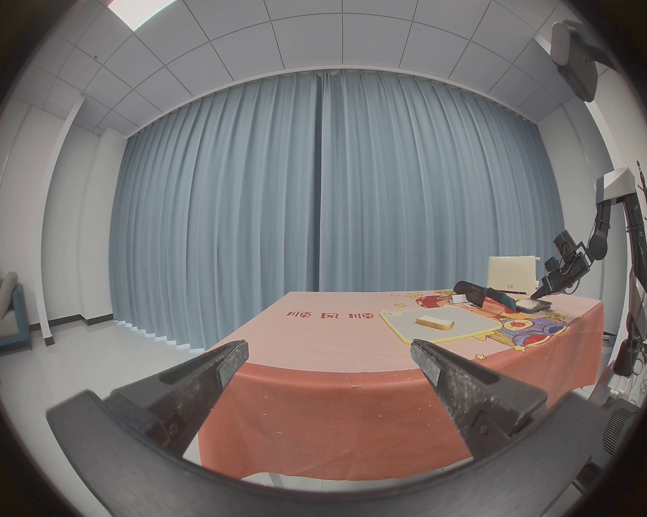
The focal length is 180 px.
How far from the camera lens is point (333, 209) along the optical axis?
49.85 inches

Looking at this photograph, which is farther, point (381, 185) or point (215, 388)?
point (381, 185)

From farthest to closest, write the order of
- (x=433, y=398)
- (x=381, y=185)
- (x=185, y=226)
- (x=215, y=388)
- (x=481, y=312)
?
1. (x=185, y=226)
2. (x=381, y=185)
3. (x=481, y=312)
4. (x=433, y=398)
5. (x=215, y=388)

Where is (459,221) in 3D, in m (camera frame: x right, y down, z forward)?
(1.122, -0.296, 1.207)

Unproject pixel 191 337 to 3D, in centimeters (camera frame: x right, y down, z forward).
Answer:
(-126.7, 77.7, 134.7)

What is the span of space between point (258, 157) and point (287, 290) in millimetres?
1136

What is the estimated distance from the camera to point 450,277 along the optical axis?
1.19 m

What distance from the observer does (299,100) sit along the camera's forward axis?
4.254 feet

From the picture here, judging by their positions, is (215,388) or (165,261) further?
(165,261)

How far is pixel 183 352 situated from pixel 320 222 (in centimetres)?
177.1

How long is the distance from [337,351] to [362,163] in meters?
1.36

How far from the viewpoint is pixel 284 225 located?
1.26 m

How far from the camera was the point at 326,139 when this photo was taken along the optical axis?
1254 millimetres

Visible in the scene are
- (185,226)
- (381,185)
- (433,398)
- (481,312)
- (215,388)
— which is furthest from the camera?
(185,226)

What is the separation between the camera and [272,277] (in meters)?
1.30

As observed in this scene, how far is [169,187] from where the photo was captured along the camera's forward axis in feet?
4.53

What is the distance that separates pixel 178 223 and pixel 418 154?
2238 millimetres

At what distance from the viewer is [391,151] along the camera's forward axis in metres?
1.24

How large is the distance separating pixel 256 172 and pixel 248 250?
26.04 inches

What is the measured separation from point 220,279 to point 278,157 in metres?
1.13

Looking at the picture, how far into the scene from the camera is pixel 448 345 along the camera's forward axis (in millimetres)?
248

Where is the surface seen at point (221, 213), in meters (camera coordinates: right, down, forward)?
(-0.867, -0.375, 1.340)
